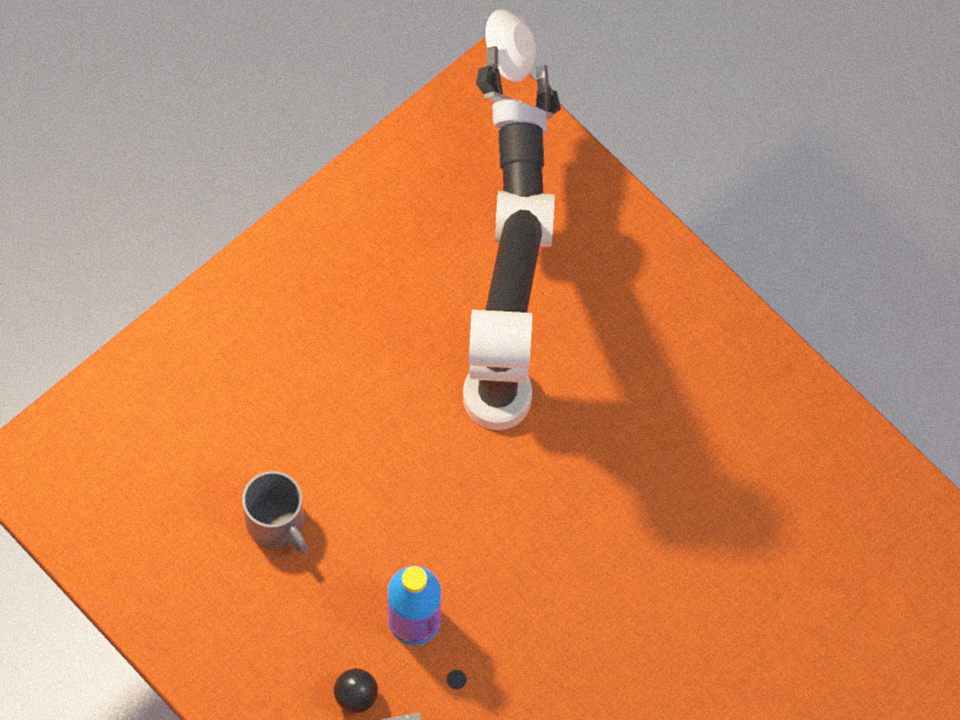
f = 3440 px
i need the depth for the coin seen at (x=456, y=679)
In m, please.
=> I'd estimate 4.39 m.
What's the distance from my viewpoint to the bowl seen at (x=511, y=44)? In m, please.
=> Maybe 4.54 m.
Let me check the distance from the ball seen at (x=355, y=690) to the bottle seen at (x=414, y=605). In m, please.
=> They're about 0.14 m apart.
